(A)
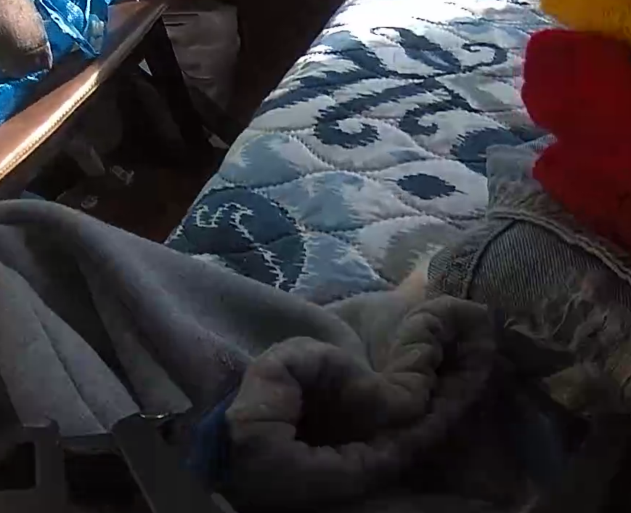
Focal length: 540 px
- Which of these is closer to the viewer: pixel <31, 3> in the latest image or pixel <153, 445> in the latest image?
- Pixel <153, 445> in the latest image.
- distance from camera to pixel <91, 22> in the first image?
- 73 cm.
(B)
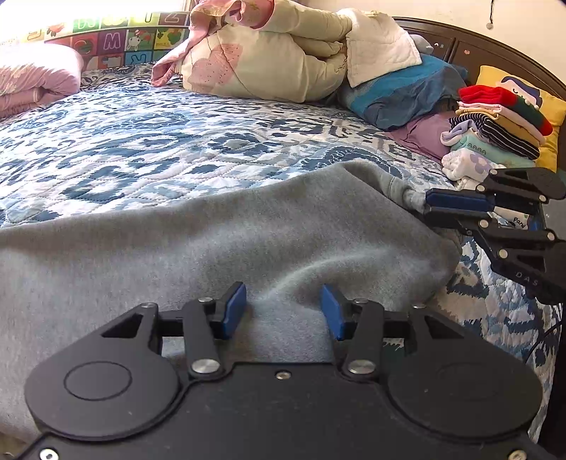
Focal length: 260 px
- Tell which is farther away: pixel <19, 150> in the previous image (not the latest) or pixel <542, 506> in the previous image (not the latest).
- Pixel <19, 150> in the previous image (not the latest).
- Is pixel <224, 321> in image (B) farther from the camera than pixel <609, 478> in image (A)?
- Yes.
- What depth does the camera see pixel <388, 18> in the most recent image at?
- 72 cm.
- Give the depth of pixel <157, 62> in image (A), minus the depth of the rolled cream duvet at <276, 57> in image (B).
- 28 cm.
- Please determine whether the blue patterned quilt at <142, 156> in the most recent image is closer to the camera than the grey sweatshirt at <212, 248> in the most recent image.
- No.
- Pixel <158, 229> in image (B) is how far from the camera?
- 17 cm.
